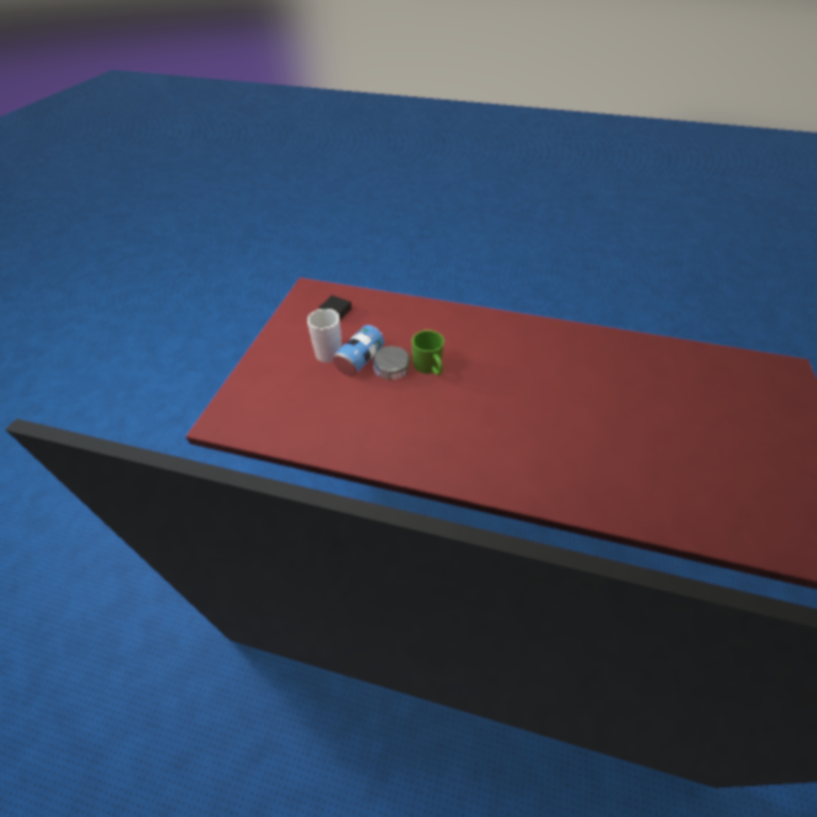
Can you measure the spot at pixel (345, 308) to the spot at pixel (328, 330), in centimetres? roughly 19.4 cm
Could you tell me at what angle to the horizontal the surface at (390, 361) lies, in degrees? roughly 1 deg
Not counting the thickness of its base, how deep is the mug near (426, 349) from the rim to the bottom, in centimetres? roughly 7.3 cm
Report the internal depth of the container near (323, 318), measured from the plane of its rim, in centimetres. roughly 10.4 cm
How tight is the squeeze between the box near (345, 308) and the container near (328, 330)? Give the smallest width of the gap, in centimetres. roughly 8.6 cm
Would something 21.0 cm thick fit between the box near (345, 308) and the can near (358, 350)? no
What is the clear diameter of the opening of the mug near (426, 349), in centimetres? roughly 6.8 cm
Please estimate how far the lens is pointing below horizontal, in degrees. roughly 49 deg
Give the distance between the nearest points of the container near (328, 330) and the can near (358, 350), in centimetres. roughly 1.2 cm
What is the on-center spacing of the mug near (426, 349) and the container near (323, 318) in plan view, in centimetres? roughly 24.1 cm
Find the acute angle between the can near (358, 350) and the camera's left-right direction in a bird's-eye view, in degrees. roughly 58 deg
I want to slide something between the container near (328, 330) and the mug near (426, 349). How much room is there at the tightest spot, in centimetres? roughly 17.0 cm
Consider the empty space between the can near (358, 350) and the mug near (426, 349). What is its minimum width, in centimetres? roughly 7.6 cm
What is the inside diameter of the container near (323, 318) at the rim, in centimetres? roughly 6.7 cm
